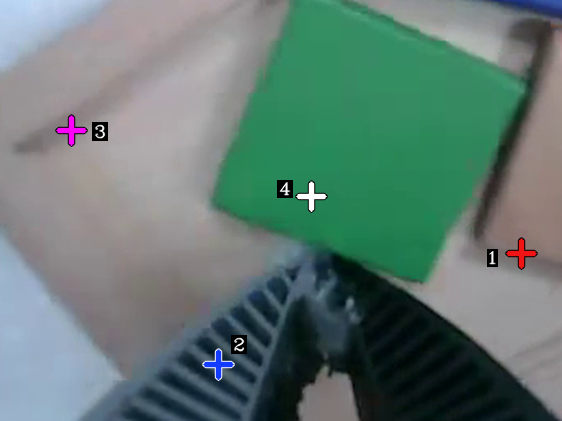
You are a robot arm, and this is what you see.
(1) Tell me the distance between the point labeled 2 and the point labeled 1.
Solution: 5.3 cm.
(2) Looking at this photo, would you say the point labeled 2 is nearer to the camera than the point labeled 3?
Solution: Yes.
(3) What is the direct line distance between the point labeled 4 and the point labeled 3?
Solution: 4.0 cm.
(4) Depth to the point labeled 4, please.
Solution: 11.2 cm.
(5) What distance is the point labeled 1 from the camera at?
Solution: 12.0 cm.
